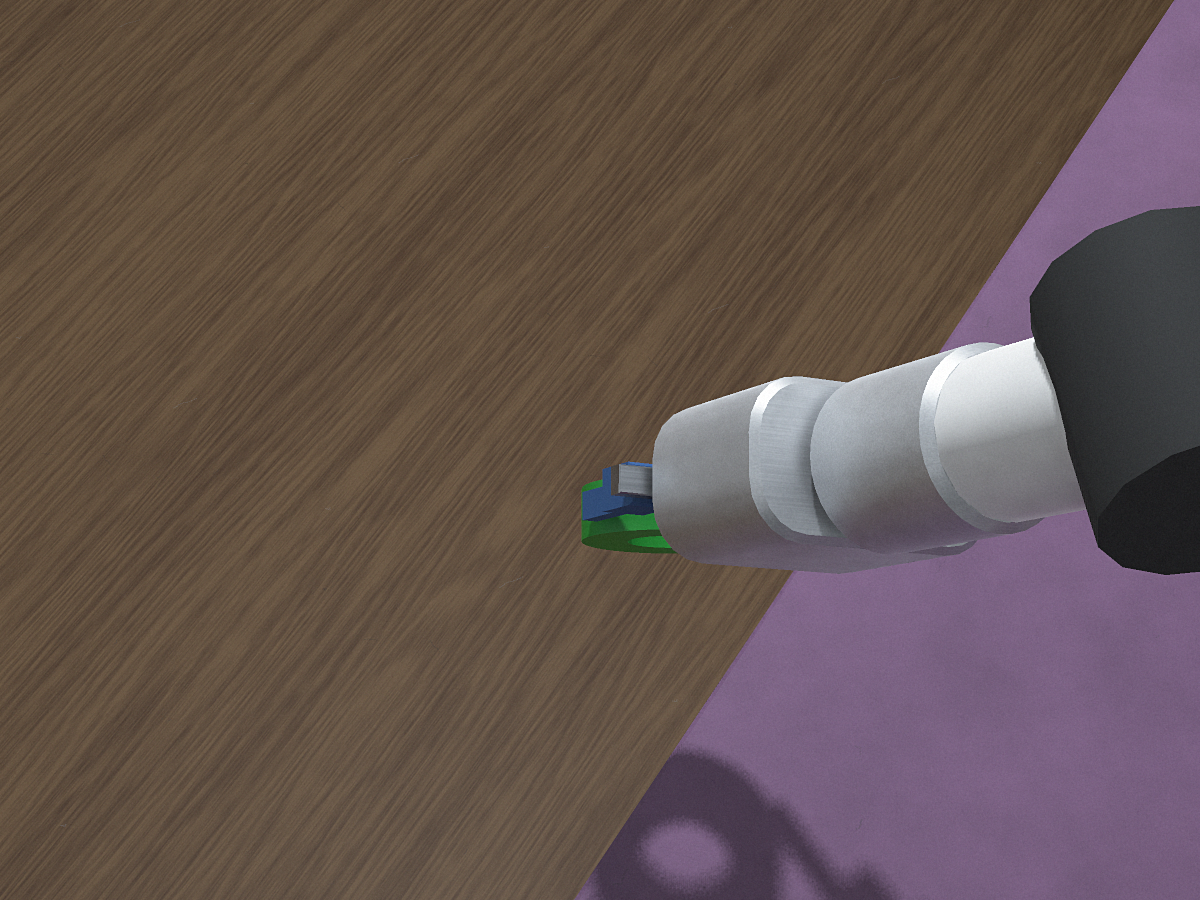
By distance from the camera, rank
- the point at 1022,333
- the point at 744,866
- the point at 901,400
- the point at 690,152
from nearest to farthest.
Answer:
1. the point at 901,400
2. the point at 744,866
3. the point at 1022,333
4. the point at 690,152

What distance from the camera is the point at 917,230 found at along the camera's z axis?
6.739 feet

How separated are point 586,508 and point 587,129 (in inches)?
57.47

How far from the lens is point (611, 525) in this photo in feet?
2.33

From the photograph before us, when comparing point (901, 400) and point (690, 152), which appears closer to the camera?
point (901, 400)

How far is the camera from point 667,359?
6.429 ft

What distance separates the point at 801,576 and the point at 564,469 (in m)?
1.04

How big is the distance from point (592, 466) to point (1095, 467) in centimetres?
139.4

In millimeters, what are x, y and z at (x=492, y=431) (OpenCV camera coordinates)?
(-100, -17, 1910)

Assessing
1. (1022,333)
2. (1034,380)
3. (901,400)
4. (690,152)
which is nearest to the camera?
(1034,380)

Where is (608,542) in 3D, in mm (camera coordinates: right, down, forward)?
(3, 33, 735)

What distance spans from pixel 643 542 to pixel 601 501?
0.05m

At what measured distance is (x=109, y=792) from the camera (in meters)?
1.70

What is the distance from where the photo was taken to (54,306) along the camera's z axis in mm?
1989

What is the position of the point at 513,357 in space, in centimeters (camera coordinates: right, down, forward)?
(-8.2, -8.8, 195.9)

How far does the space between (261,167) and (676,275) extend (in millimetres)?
441

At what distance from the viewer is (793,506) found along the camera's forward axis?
61.3 cm

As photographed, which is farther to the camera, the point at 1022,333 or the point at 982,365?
the point at 1022,333

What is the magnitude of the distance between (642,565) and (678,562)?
0.106ft

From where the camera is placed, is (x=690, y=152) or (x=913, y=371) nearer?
(x=913, y=371)

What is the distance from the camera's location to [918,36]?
7.249 feet

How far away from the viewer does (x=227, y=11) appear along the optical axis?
2221mm

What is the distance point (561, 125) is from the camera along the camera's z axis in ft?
6.99
